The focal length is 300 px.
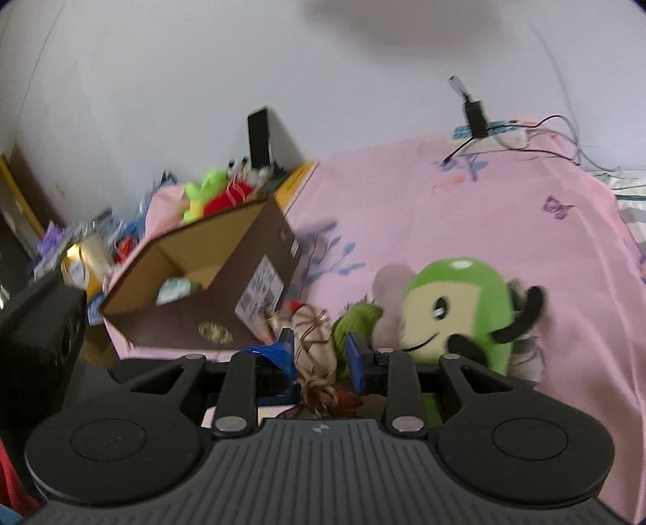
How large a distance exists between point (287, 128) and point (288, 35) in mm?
255

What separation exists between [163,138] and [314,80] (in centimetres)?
57.2

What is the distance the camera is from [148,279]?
0.535 m

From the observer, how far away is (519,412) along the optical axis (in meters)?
0.053

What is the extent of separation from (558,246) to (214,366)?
369mm

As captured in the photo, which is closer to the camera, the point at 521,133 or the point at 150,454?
the point at 150,454

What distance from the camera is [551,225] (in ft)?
0.989

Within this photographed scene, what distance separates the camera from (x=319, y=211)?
56.6 centimetres

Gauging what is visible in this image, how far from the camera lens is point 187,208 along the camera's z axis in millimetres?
882

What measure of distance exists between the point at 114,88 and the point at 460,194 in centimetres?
113.1

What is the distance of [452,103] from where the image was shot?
563 mm

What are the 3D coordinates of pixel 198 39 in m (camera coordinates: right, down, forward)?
(-0.334, -0.600, 0.593)

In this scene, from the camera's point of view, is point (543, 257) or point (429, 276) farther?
point (543, 257)

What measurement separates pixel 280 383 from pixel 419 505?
0.069 meters

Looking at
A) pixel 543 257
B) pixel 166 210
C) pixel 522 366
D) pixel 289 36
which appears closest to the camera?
pixel 522 366

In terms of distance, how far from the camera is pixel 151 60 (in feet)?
2.147

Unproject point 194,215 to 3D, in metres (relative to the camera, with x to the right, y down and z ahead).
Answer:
(-0.370, -0.137, 0.807)

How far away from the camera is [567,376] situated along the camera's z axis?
0.178 m

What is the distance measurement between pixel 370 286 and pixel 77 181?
1666mm

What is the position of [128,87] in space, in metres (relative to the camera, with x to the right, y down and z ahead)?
(-0.664, -0.596, 0.738)

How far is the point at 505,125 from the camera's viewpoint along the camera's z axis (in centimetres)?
46.2

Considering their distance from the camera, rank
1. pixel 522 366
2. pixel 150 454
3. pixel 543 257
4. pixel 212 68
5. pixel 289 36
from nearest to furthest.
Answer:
1. pixel 150 454
2. pixel 522 366
3. pixel 543 257
4. pixel 289 36
5. pixel 212 68

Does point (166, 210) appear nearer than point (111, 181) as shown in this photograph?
Yes
